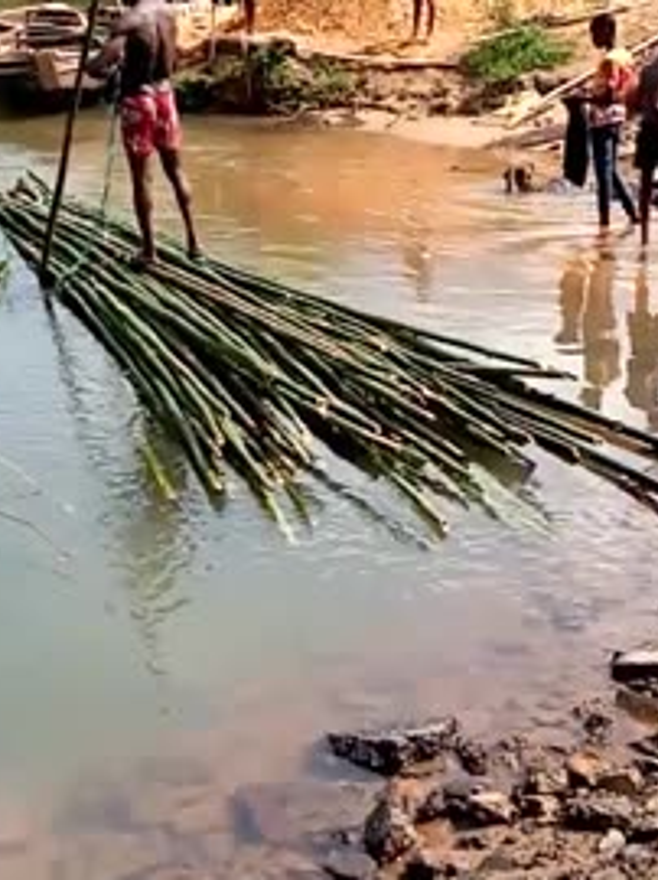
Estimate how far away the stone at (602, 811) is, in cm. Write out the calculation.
Endpoints: (564, 813), (633, 813)
Actual span ≈ 17.3 cm
Apparent span = 633 - 564 = 69 px
Focal length ≈ 1810 px
Depth = focal length * actual span / apparent span = 1810 * 17.3 / 69 = 453.8 cm
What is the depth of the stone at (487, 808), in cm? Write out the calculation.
Endpoints: (466, 806), (514, 806)
Actual span ≈ 12.4 cm
Apparent span = 514 - 466 = 48 px
Depth = focal length * actual span / apparent span = 1810 * 12.4 / 48 = 467.6 cm
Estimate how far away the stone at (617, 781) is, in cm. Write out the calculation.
Endpoints: (597, 778), (643, 785)
Actual span ≈ 12.0 cm
Apparent span = sqrt((643 - 597)^2 + (785 - 778)^2) = 47 px
Depth = focal length * actual span / apparent span = 1810 * 12.0 / 47 = 462.1 cm
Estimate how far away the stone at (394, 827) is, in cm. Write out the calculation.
Endpoints: (389, 791), (389, 863)
Actual span ≈ 17.7 cm
Apparent span = 863 - 791 = 72 px
Depth = focal length * actual span / apparent span = 1810 * 17.7 / 72 = 445.0 cm
